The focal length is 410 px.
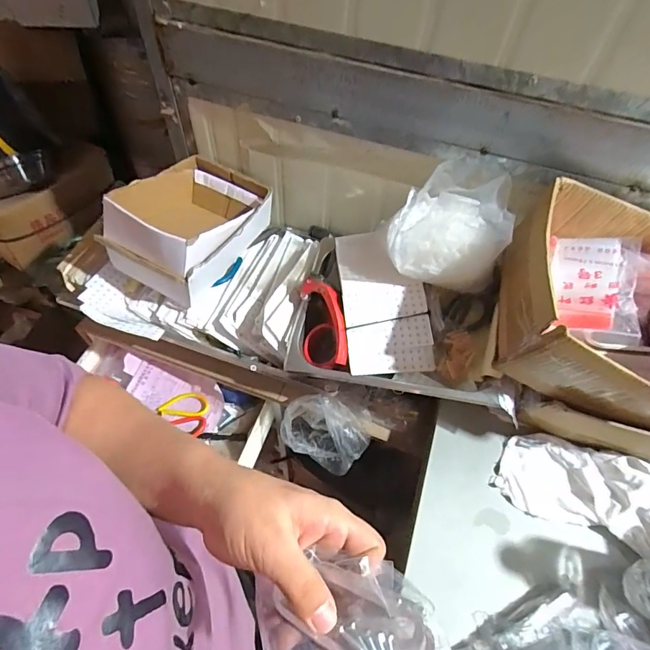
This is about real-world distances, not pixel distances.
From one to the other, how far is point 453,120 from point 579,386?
392 millimetres

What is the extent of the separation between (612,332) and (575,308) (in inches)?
1.91

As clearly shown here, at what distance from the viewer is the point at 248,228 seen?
2.304 feet

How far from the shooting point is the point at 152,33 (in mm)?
669

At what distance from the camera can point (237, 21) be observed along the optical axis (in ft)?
1.824

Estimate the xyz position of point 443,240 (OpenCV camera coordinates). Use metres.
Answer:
(0.167, -0.119, 0.574)

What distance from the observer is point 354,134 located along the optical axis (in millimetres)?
649

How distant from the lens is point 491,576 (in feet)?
1.650

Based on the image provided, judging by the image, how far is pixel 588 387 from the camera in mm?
471

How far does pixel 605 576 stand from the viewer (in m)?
0.513

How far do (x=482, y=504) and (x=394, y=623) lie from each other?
0.383 m

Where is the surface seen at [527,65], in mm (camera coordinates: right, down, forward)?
(242, -310, 487)

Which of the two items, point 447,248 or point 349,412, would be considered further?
point 349,412

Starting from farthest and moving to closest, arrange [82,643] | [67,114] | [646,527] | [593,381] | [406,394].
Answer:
[67,114] → [406,394] → [646,527] → [593,381] → [82,643]

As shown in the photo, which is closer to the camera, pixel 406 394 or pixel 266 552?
pixel 266 552

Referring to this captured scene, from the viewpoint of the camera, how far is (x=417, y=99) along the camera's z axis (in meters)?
0.568

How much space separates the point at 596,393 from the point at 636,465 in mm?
167

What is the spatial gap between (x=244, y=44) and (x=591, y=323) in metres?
0.604

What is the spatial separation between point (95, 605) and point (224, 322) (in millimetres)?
490

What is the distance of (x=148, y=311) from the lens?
701 millimetres

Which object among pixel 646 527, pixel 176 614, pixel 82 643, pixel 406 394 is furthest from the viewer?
pixel 406 394

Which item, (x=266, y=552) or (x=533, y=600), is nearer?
(x=266, y=552)

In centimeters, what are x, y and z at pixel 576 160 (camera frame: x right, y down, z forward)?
(33.9, -22.2, 54.8)
